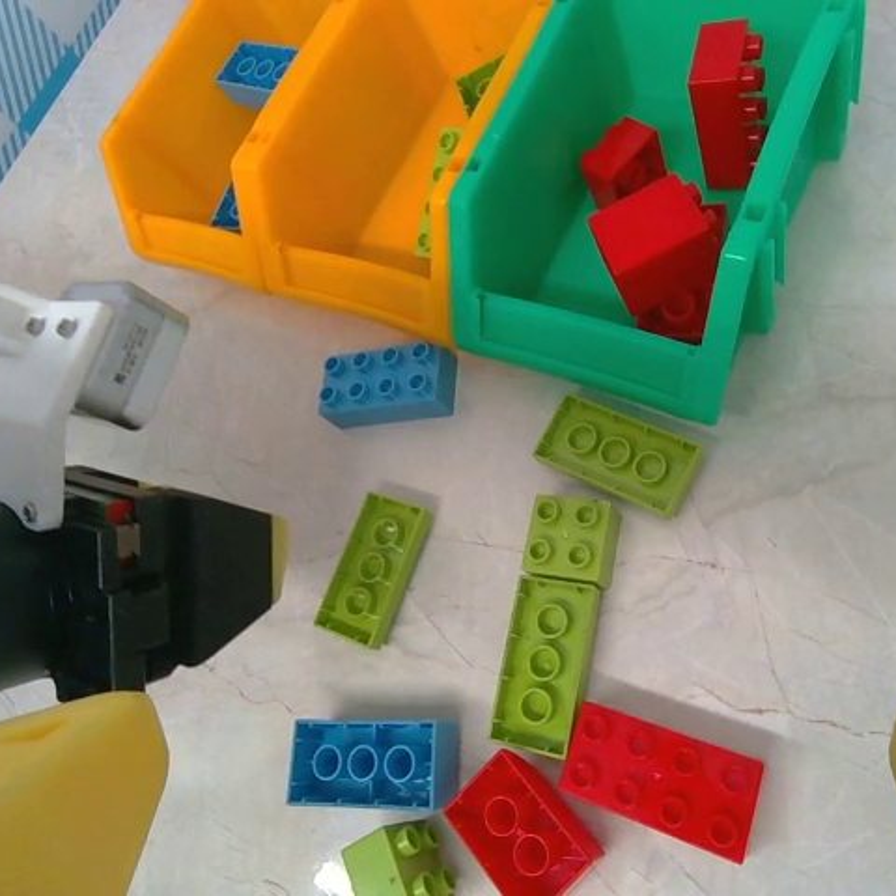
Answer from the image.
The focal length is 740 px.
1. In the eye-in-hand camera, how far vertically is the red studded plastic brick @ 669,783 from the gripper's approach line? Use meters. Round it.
0.13 m down
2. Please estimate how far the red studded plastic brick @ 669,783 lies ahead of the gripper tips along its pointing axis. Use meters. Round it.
0.10 m
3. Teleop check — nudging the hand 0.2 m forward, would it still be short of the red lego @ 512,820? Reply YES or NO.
NO
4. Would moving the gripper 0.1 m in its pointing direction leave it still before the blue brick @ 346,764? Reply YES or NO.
YES
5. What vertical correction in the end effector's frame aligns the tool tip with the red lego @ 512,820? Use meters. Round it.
0.16 m down
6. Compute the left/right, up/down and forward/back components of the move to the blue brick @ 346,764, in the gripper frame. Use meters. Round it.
0.07 m left, then 0.16 m down, then 0.13 m forward
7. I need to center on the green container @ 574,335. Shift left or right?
right
